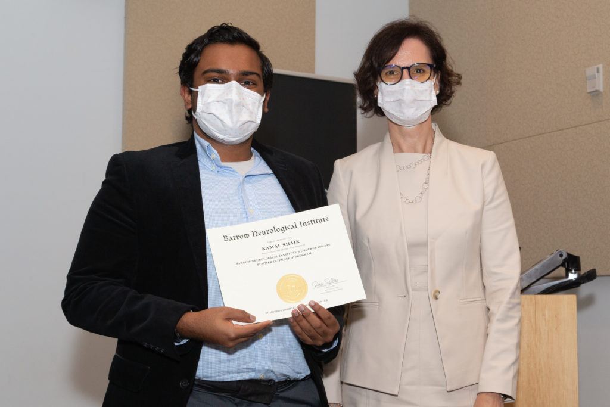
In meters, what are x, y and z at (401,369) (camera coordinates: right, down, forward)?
(0.28, 0.48, 1.83)

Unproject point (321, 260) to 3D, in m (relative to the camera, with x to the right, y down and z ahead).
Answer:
(0.04, 0.14, 1.59)

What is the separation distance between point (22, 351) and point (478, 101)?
9.72 feet

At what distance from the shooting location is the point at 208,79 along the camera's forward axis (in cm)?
192

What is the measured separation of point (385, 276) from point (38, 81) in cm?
239

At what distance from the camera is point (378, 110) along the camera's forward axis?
223 centimetres

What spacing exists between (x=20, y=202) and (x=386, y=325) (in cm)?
226

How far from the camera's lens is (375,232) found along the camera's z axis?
1950 mm

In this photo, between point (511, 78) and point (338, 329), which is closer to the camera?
point (338, 329)

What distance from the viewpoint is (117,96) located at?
3568mm

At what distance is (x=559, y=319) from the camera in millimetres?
2182

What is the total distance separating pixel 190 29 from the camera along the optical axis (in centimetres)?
371

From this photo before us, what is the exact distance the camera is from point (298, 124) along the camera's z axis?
354 cm

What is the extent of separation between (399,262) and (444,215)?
0.20m

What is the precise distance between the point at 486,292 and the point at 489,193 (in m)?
0.31

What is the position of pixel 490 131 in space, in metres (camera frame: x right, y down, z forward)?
(1.12, -0.43, 3.80)

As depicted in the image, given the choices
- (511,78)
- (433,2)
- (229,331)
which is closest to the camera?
(229,331)

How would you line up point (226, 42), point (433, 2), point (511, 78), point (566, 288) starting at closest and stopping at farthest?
point (226, 42) → point (566, 288) → point (511, 78) → point (433, 2)

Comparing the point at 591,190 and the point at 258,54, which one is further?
the point at 591,190

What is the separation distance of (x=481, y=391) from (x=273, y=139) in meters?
2.01

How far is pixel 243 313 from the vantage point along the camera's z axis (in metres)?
1.48

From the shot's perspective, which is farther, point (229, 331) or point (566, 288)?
point (566, 288)

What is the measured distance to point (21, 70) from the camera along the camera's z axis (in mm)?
3342
